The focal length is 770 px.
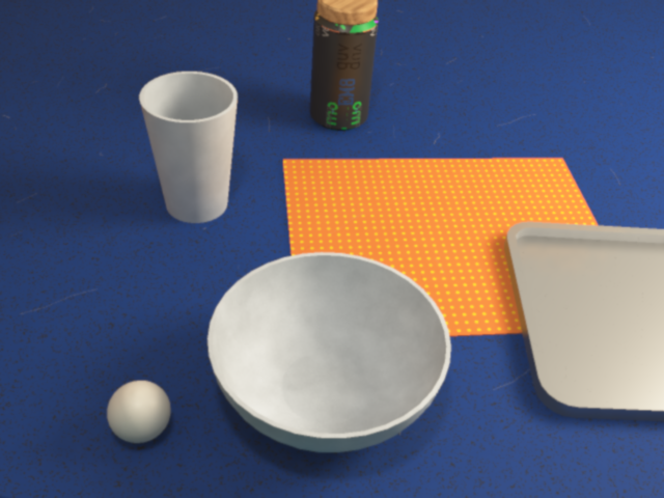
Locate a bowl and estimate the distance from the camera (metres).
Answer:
[328,351], 0.579 metres

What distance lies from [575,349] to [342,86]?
1.118 ft

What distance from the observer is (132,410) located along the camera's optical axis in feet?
1.62

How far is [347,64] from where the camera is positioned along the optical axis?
0.75 metres

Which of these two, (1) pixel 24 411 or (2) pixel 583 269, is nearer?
(1) pixel 24 411

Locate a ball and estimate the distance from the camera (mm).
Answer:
(138,411), 495 mm

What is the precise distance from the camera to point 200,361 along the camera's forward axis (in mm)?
572

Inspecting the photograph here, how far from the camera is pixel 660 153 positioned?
2.666ft

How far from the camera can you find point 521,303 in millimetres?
617

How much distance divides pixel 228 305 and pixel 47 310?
0.514 ft

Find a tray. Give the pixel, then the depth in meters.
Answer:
(632, 327), 0.616 meters

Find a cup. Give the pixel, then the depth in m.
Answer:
[191, 143], 0.617 m

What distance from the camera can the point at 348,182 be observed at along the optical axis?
0.74 m

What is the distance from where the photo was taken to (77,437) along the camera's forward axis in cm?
52.0

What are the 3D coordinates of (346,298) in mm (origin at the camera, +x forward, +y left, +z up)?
(588, -11, -37)

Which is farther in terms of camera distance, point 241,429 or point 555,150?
point 555,150

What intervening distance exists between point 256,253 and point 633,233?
1.108 feet

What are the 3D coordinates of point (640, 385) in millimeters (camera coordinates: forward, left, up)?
(573, -232, -103)

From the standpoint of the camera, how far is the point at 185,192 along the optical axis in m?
0.66

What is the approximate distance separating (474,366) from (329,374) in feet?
0.37

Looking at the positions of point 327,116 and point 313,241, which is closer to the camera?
point 313,241
